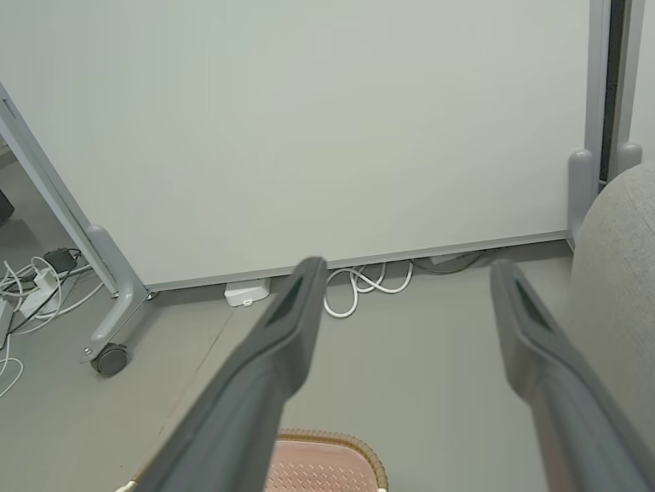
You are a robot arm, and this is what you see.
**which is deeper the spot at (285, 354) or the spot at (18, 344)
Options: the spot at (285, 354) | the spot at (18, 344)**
the spot at (18, 344)

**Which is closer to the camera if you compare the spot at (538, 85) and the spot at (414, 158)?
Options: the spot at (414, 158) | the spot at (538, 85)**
the spot at (538, 85)

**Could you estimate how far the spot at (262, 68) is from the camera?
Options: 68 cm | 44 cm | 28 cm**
68 cm

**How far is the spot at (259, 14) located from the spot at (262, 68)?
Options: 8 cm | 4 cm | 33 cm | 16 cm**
8 cm

